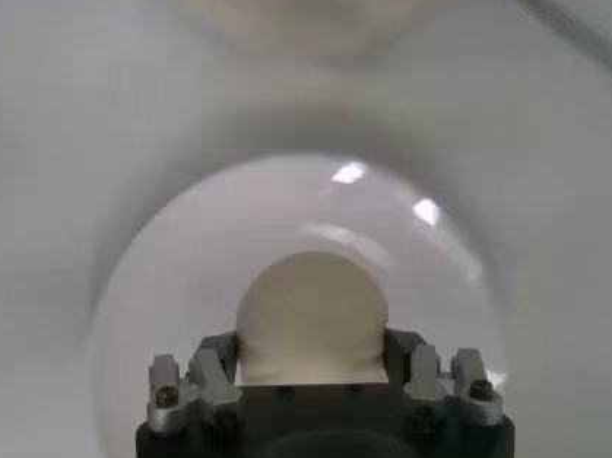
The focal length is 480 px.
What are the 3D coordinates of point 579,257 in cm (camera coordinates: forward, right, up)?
(42.8, 24.2, -2.5)

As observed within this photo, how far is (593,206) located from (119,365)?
420 millimetres

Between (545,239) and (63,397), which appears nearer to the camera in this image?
(63,397)

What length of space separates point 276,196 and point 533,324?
0.821 ft

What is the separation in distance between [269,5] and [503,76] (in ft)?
0.687

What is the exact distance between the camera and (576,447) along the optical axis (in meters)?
0.419

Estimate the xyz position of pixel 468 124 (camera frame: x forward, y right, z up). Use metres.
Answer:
(0.415, 0.139, 0.089)

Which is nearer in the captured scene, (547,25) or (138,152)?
(138,152)

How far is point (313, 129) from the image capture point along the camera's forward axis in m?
0.391

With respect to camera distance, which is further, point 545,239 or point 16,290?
point 545,239

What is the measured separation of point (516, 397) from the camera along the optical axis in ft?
1.351

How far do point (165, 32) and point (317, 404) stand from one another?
32.2 centimetres

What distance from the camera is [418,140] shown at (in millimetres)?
406

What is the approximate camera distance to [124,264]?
338mm

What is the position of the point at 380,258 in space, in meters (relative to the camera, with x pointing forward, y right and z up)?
(0.390, 0.060, -0.024)

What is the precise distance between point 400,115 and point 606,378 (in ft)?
0.975

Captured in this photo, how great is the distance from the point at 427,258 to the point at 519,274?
9.1 centimetres

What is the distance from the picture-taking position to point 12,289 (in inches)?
13.54

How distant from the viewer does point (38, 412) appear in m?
0.342

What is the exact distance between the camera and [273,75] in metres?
0.387

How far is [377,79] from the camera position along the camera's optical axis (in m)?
0.403
